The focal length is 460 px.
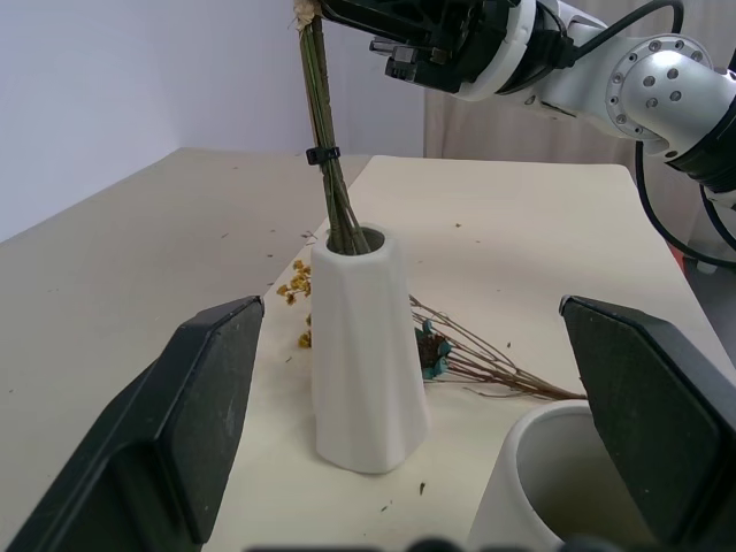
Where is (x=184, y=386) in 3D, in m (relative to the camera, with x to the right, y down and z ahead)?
(-0.027, 0.016, 0.065)

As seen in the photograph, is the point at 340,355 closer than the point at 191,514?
No

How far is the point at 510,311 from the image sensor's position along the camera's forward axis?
1.257ft

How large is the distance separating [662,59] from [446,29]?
120 millimetres

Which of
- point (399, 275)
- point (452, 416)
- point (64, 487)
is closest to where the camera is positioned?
point (64, 487)

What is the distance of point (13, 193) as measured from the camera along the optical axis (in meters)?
0.565

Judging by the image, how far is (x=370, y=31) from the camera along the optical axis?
209 millimetres

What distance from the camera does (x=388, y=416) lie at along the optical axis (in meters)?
0.245

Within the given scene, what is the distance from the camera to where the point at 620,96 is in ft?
0.802

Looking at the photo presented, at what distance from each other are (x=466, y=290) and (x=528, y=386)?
13.1 cm

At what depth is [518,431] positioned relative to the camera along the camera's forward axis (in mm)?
132

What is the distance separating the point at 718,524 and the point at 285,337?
33.2 cm

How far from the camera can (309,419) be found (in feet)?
0.979

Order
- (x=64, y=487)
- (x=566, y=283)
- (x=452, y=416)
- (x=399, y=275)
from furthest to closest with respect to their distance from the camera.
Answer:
(x=566, y=283)
(x=452, y=416)
(x=399, y=275)
(x=64, y=487)

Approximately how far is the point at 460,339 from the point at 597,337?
0.267 meters

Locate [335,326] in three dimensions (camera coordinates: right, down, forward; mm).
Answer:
(-16, 23, 222)

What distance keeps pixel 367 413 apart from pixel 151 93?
0.754 m

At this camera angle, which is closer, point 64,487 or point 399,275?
point 64,487

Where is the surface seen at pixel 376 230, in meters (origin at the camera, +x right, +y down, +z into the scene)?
(0.004, -0.024, 0.224)

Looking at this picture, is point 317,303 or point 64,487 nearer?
point 64,487

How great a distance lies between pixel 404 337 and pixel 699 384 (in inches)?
6.70

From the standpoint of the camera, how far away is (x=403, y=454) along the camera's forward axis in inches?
10.42

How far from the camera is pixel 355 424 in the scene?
24.5 cm
